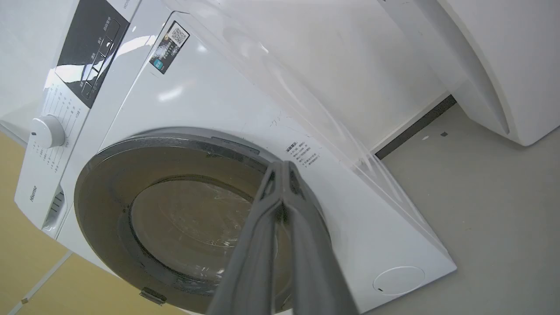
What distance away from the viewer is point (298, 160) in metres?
0.33

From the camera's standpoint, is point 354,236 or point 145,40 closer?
point 145,40

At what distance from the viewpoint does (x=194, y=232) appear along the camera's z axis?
1.627 ft

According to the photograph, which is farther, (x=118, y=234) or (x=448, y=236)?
(x=448, y=236)

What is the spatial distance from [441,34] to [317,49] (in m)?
0.37

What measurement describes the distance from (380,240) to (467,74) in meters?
0.41

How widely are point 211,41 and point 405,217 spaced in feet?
1.41

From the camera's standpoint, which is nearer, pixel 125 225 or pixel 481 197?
pixel 125 225

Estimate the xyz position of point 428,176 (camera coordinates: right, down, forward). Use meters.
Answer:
(0.478, 0.066, 0.683)

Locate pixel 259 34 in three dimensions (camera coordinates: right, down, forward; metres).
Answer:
(-0.067, -0.397, 0.696)

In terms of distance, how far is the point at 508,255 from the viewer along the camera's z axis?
16.30 inches

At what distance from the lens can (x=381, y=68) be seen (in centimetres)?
72.2

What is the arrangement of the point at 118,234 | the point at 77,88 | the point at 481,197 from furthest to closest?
the point at 481,197 > the point at 118,234 > the point at 77,88

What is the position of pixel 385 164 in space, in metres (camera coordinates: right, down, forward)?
(0.427, 0.035, 0.871)

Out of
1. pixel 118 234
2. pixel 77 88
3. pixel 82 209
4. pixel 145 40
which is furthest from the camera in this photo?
pixel 118 234

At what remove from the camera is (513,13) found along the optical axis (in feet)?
1.12

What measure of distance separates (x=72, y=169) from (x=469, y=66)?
0.82 meters

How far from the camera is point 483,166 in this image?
56.4cm

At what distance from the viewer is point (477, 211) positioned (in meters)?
0.51

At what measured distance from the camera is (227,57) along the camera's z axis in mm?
275

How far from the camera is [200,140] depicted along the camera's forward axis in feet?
0.98

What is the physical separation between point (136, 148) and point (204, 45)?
0.574 feet

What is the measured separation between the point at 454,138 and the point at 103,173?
3.058 ft
